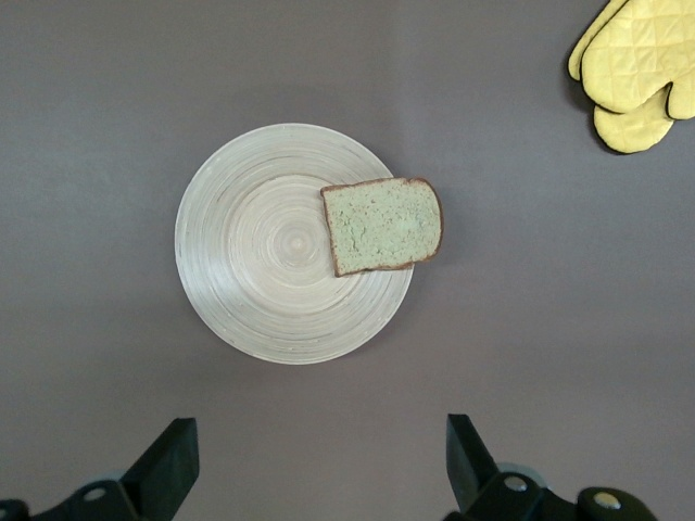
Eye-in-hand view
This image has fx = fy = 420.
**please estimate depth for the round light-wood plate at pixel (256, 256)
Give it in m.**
0.559 metres

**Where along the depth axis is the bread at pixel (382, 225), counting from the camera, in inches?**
20.3 inches

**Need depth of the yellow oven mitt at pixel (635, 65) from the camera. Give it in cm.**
51.5 centimetres

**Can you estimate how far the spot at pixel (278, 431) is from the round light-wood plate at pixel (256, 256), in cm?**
24.9 centimetres

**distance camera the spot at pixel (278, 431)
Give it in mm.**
591 millimetres

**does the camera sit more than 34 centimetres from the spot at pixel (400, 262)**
yes

